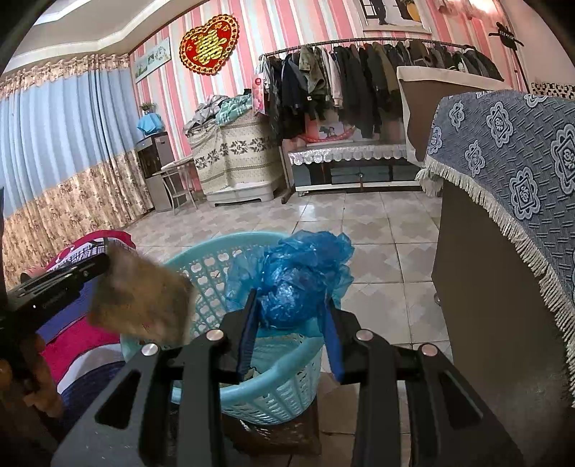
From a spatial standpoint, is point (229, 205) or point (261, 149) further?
point (229, 205)

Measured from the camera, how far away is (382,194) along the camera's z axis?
1.69m

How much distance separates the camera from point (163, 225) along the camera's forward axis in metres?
2.07

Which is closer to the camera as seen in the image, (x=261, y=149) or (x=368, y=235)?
(x=368, y=235)

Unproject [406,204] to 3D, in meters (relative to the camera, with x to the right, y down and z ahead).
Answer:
(0.853, -0.227, 1.441)

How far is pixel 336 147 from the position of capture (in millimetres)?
1716

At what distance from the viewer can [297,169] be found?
1.88 metres

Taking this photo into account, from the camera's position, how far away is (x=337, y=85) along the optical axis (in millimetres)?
1310

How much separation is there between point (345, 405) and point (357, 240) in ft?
2.86

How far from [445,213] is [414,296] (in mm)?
361

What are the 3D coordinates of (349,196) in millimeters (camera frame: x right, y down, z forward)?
(499, -326, 1768)

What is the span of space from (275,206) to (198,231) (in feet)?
2.20

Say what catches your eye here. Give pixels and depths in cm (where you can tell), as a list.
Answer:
- crumpled blue plastic bag [294, 277]: 10.5 cm
- blue patterned cloth [502, 150]

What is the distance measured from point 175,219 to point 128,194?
3.324ft

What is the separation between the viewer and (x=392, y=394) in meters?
0.04

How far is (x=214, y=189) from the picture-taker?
206.3 centimetres

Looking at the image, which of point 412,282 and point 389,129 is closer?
point 412,282

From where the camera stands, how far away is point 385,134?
1758 mm
